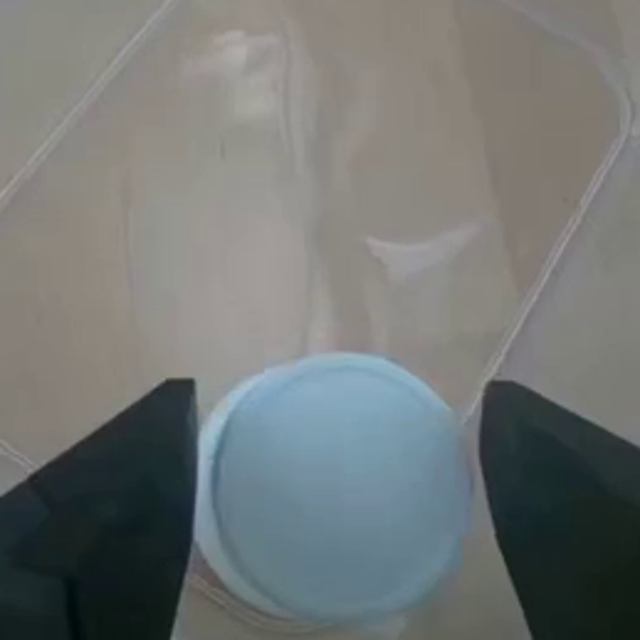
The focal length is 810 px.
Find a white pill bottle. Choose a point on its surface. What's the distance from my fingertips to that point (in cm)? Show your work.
Where the fingertips would meet: pixel (342, 443), depth: about 10.9 cm
White pill bottle: pixel (334, 478), depth: about 10.8 cm
Ahead = object depth - fingertip depth = 10.8 - 10.9 = -0.1 cm
Right of the fingertips: about -0.1 cm
Down from the fingertips: about 0.5 cm
Straight-line distance = sqrt(ahead^2 + right^2 + down^2) = sqrt((-0.1)^2 + (-0.1)^2 + 0.5^2) = 0.5 cm
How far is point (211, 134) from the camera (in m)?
0.200
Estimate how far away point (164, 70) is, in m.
0.203
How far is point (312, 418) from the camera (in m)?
0.110
